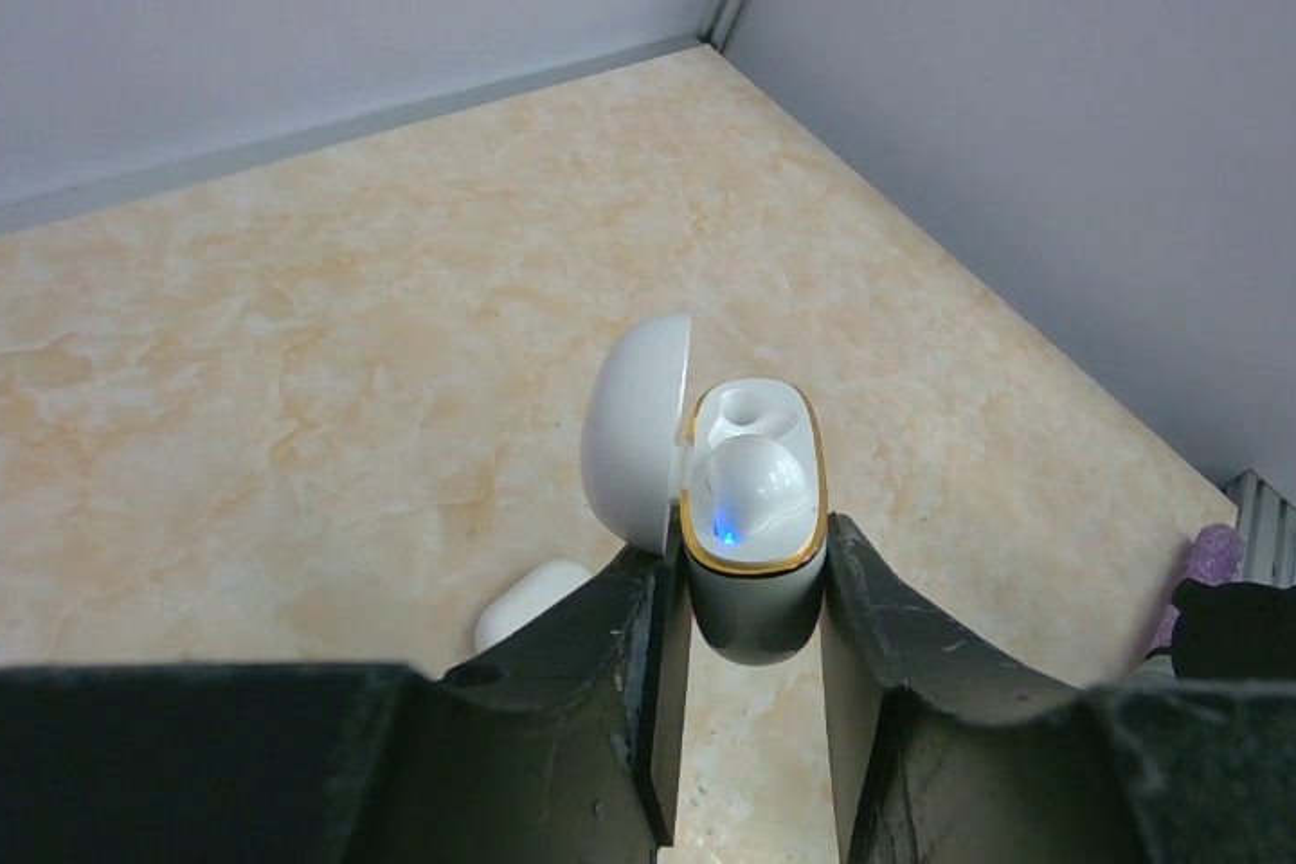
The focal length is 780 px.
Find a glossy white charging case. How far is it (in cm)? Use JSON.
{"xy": [731, 463], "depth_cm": 11.6}
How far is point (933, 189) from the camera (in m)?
0.819
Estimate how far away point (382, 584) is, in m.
0.368
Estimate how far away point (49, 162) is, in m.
0.409
